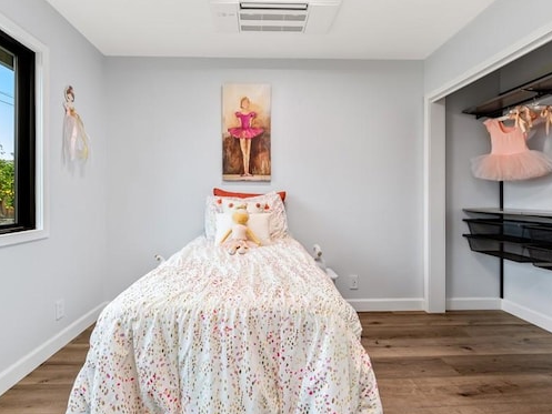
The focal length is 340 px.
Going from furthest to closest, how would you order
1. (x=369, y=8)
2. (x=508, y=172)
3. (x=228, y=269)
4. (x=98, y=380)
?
(x=508, y=172) > (x=369, y=8) > (x=228, y=269) > (x=98, y=380)

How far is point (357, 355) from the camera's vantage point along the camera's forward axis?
1.41 m

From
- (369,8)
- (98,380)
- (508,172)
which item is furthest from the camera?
(508,172)

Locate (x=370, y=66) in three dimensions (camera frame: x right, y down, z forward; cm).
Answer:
(88, -133, 317)

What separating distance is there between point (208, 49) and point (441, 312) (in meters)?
3.19

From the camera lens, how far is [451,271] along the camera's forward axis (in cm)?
329

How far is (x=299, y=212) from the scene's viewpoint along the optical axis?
317 cm

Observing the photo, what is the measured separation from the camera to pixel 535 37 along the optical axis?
189 cm

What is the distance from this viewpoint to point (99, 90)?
293cm

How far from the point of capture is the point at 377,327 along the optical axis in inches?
112

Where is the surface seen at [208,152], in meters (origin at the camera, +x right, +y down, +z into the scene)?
(-0.64, -0.51, 3.11)

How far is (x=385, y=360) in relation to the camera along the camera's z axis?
7.48 feet

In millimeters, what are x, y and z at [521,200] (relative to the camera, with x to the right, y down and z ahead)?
(2153, -62, 3048)

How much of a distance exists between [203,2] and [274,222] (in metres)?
1.70

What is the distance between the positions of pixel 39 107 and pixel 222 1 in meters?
1.38

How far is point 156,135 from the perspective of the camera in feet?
10.1

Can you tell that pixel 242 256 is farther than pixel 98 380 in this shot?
Yes

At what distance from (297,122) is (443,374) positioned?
2242mm

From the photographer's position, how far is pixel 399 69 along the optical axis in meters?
3.20

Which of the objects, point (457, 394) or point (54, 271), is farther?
point (54, 271)

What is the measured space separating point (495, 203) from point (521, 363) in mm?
1542

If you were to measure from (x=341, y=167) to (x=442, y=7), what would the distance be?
1417 millimetres

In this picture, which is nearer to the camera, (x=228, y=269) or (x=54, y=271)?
(x=228, y=269)
